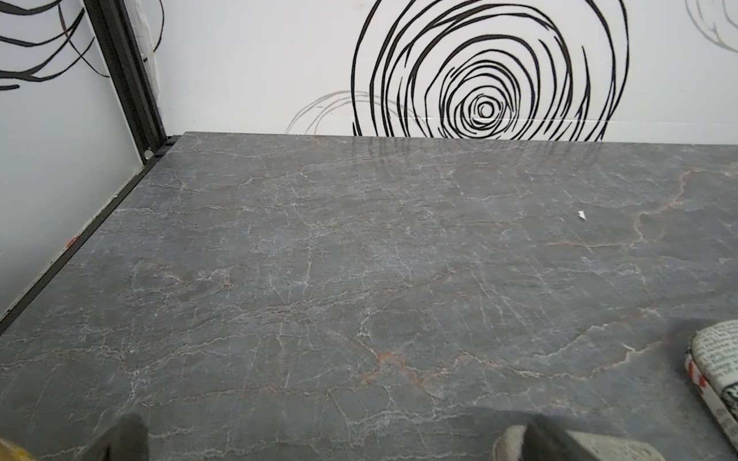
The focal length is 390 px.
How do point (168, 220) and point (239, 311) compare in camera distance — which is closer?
point (239, 311)

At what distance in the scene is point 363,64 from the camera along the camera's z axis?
18.15 inches

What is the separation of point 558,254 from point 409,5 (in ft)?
0.960

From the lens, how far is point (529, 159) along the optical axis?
0.429 meters

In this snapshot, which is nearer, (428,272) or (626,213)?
(428,272)

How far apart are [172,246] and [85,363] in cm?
10.6

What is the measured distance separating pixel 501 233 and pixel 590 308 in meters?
0.083

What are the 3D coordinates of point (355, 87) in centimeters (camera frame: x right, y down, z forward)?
(-1.9, -16.7, 47.5)

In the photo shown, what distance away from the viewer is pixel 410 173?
0.407m

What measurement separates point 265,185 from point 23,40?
0.250 m

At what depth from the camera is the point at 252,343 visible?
0.251 meters

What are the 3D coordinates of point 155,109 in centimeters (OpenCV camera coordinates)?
(-28.3, -15.0, 48.0)

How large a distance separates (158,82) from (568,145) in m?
0.507

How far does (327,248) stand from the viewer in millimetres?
320

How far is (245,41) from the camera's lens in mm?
449

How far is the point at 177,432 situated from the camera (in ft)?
0.685

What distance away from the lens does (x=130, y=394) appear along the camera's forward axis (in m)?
0.223

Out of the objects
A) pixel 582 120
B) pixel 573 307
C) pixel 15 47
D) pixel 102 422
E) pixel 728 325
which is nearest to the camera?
pixel 102 422

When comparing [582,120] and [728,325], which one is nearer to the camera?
[728,325]

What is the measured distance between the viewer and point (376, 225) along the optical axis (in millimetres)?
343

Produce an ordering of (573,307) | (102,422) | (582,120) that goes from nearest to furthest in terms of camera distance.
1. (102,422)
2. (573,307)
3. (582,120)

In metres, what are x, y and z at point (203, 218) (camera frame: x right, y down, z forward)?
(-0.154, -0.011, 0.346)

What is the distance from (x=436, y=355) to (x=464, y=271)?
7.6 cm
